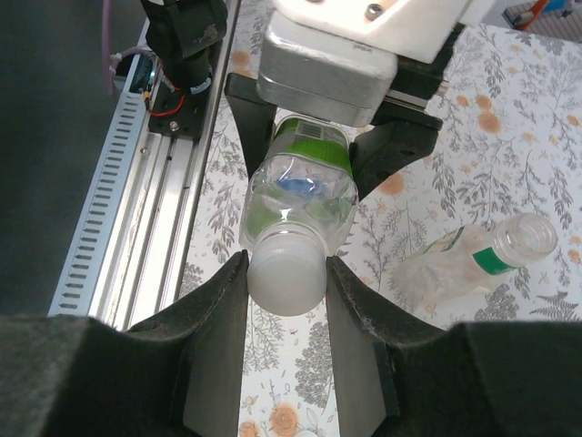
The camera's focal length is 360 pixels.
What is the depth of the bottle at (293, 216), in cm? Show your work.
Real span ≈ 5.6 cm
Opposite edges: (244, 203), (348, 231)
Apparent span = √((348 − 244)² + (231 − 203)²) = 108 px
Distance from the camera = focal length × real span / apparent span = 360 × 5.6 / 108 = 18.7 cm
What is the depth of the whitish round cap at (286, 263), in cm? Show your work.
Real span ≈ 3.2 cm
Opposite edges: (286, 233), (286, 315)
Apparent span = 315 − 233 = 82 px
Distance from the camera = focal length × real span / apparent span = 360 × 3.2 / 82 = 14.0 cm
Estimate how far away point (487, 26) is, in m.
0.665
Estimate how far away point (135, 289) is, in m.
0.411
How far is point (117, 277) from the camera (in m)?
0.411
